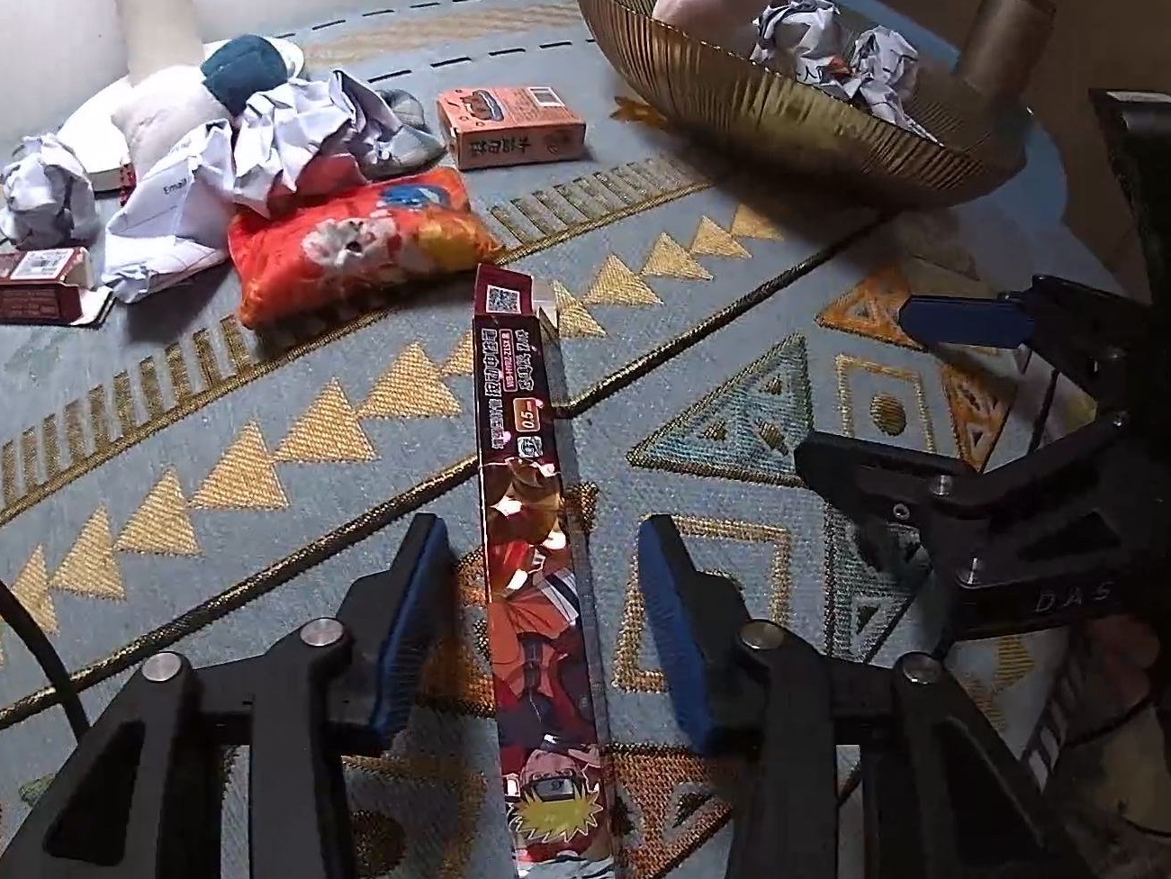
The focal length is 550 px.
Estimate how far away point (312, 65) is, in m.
0.28
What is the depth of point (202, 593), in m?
0.11
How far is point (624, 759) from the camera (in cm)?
10.2
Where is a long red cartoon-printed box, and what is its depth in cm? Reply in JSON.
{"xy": [556, 800], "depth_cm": 8.2}
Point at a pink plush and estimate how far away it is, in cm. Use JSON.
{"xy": [716, 3], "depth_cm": 15.8}
